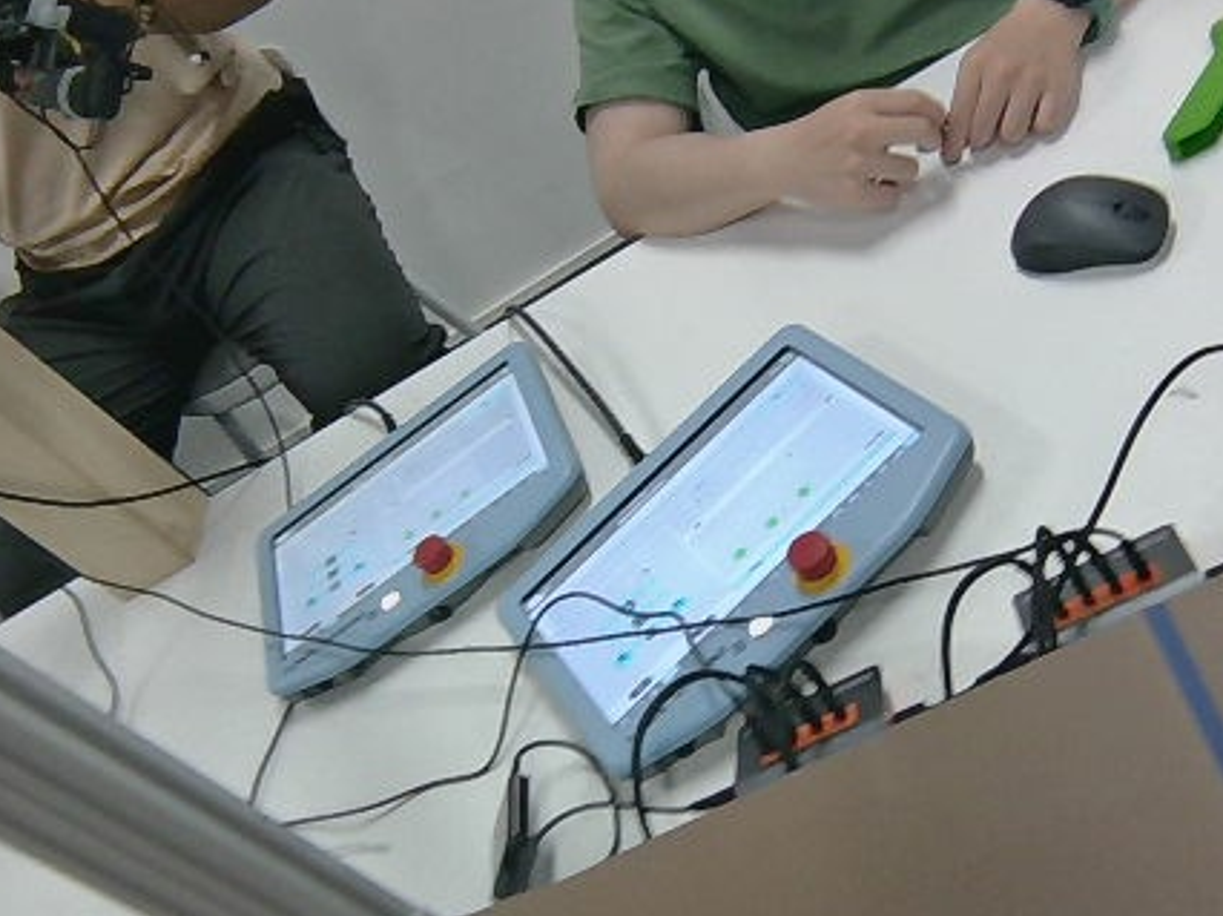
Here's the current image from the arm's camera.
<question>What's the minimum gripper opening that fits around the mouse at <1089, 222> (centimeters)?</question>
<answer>Approximately 6.2 centimetres.</answer>
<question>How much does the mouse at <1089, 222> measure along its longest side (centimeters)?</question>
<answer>It's 9.7 centimetres long.</answer>
